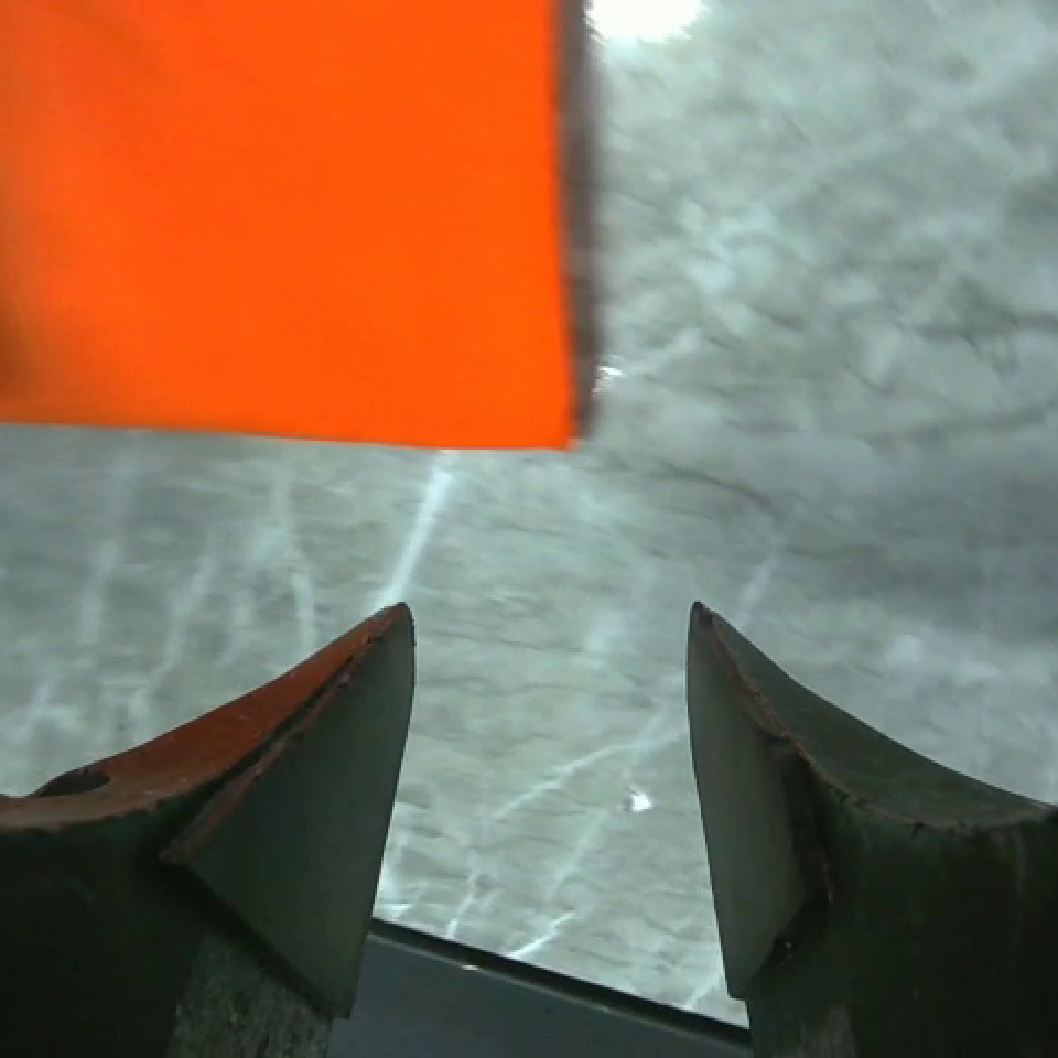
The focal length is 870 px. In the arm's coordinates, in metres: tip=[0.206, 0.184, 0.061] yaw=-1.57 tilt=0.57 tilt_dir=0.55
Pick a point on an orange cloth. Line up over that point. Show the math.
Orange cloth: pixel (175, 214)
Spot straight below the gripper: (628, 525)
Gap right in the picture ~ -0.101 m
Gap up in the picture ~ 0.065 m
Picture right, in the arm's axes = (cos(yaw), sin(yaw)) = (cos(-1.57), sin(-1.57)) = (0.001, -1.000)
Picture up, in the arm's axes = (-sin(yaw), cos(yaw)) = (1.000, 0.001)
Move = gap right * picture right + gap up * picture up = -0.101 * (0.001, -1.000) + 0.065 * (1.000, 0.001) = (0.065, 0.101) m
Goal = tip + move = (0.206, 0.184) + (0.065, 0.101) = (0.271, 0.285) m
Distance to move = sqrt(0.065**2 + 0.101**2) = 0.120 m
Lined up before moving (within 0.02 m)? 0.120 >= 0.02, so no
